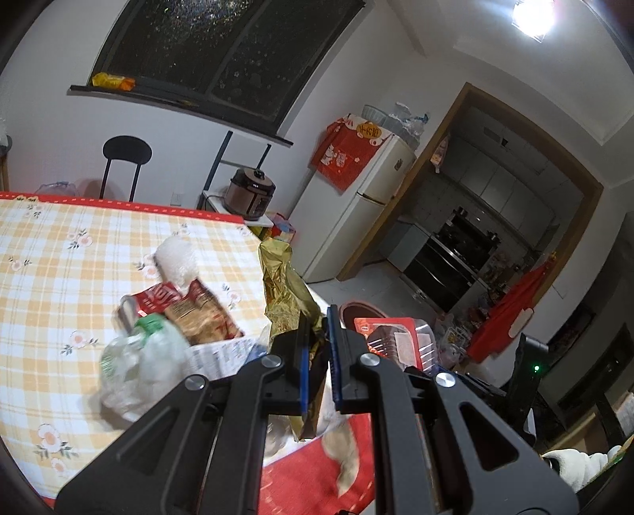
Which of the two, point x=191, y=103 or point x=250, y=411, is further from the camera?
point x=191, y=103
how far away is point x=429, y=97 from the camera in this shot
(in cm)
172.0 cm
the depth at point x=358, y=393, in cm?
6.6 cm
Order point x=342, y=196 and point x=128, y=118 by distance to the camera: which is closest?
point x=128, y=118
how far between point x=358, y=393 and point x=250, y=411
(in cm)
3.3 cm
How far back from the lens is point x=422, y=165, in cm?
187.1 cm
